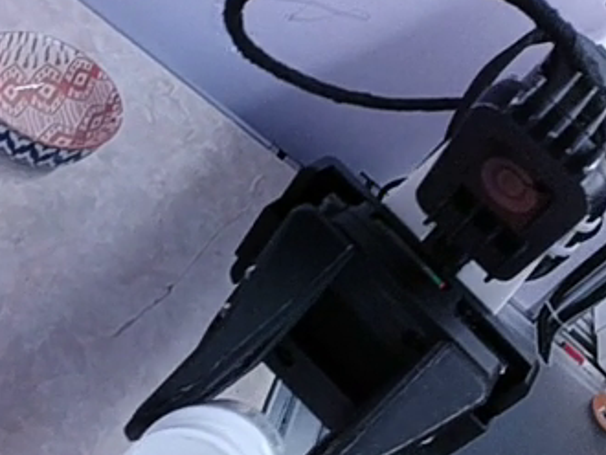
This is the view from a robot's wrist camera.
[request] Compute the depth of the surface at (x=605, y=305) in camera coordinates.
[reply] Looking through the camera, the surface at (x=605, y=305) is about 865mm away.
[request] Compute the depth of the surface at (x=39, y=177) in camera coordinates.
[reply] Looking through the camera, the surface at (x=39, y=177) is about 436mm away.
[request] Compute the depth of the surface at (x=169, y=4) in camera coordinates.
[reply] Looking through the camera, the surface at (x=169, y=4) is about 685mm away.
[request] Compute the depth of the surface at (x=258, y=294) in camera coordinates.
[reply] Looking through the camera, the surface at (x=258, y=294) is about 169mm away.
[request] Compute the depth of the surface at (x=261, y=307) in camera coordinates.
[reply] Looking through the camera, the surface at (x=261, y=307) is about 168mm away.
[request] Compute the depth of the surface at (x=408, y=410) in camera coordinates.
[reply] Looking through the camera, the surface at (x=408, y=410) is about 163mm away.
